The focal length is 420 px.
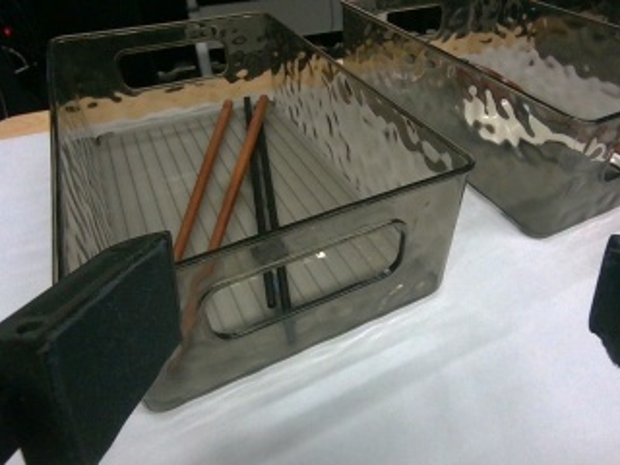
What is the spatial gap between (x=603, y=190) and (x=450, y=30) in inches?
10.65

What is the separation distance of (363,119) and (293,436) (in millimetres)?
170

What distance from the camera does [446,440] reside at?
160 millimetres

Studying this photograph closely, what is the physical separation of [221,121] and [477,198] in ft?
0.683

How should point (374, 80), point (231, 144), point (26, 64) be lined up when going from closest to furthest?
point (231, 144) < point (374, 80) < point (26, 64)

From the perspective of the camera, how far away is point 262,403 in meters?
0.177

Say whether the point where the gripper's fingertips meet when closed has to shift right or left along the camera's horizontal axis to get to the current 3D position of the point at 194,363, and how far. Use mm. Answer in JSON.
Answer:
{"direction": "left", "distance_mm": 63}

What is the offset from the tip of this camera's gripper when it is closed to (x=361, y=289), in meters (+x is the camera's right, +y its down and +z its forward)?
(0.004, 0.017, 0.071)

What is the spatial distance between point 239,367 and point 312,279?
63 mm

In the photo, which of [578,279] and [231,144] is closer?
[578,279]

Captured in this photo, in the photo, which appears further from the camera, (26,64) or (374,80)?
(26,64)

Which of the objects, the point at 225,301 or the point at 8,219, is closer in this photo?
the point at 225,301

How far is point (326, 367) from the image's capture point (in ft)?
0.616

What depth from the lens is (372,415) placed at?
0.169 m

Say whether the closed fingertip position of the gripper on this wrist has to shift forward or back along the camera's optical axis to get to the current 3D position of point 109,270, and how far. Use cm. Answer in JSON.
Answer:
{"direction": "back", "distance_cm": 4.1}

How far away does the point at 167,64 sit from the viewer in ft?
6.002

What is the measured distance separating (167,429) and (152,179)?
0.181 m

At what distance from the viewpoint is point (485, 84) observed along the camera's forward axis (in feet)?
0.768

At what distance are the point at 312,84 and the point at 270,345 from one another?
7.45 inches

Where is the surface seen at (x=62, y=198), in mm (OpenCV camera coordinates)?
(-93, -13, 166)

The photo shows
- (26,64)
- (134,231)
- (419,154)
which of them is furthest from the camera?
(26,64)

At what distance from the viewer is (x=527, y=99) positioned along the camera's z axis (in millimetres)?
209

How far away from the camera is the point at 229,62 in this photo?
0.357m

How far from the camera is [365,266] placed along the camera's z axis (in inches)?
9.05

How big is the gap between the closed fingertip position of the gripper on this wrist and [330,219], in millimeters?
38

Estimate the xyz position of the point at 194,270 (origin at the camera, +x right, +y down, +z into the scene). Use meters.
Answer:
(-0.036, 0.012, 0.135)

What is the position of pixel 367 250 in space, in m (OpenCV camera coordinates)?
(0.033, 0.011, 0.239)
